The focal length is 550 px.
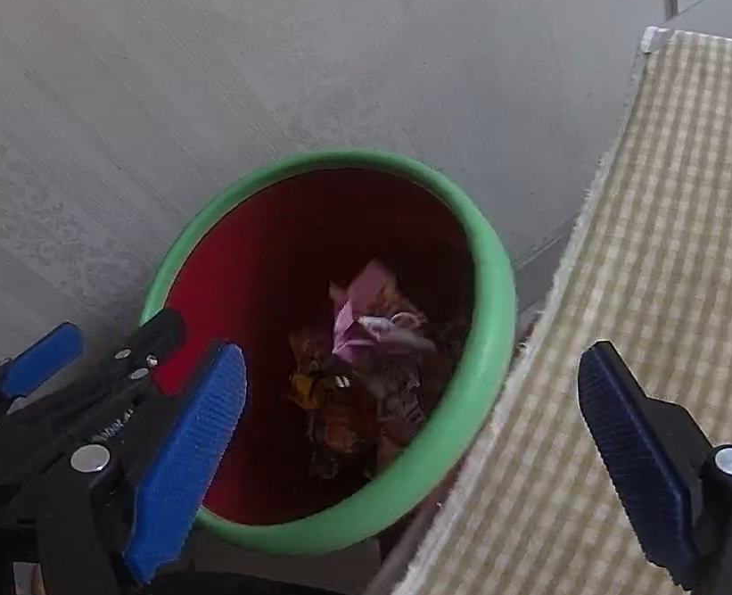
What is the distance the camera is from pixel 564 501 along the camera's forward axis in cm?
21.7

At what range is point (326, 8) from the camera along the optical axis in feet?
1.216

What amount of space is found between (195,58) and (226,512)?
1.013 feet

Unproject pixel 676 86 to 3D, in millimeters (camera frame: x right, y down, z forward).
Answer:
(190, -124, 279)

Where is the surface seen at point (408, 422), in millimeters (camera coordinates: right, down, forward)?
(31, 94, 403)

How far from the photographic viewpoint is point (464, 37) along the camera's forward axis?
0.430 m

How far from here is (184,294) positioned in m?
0.375

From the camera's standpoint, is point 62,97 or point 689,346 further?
point 62,97

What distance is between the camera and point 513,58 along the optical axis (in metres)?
0.465

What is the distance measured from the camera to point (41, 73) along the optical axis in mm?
321

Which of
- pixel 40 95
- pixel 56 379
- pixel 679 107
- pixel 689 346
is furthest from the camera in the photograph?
pixel 56 379

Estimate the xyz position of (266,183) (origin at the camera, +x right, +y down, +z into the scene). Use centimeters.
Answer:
(-6.8, -7.6, 36.2)

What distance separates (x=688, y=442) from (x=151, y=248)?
0.470 m

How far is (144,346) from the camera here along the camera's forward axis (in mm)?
210

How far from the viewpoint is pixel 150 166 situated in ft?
1.357

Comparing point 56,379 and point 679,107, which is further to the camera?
point 56,379

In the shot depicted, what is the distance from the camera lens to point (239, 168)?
44.7 cm

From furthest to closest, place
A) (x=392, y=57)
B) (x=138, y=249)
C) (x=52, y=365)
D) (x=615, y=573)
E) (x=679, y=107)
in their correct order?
1. (x=138, y=249)
2. (x=392, y=57)
3. (x=679, y=107)
4. (x=52, y=365)
5. (x=615, y=573)

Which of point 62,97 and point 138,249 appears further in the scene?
point 138,249

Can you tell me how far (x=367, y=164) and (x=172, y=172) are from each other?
189mm

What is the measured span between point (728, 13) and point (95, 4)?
70.6cm

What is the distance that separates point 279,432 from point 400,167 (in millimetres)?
250

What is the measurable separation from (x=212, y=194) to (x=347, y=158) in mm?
171
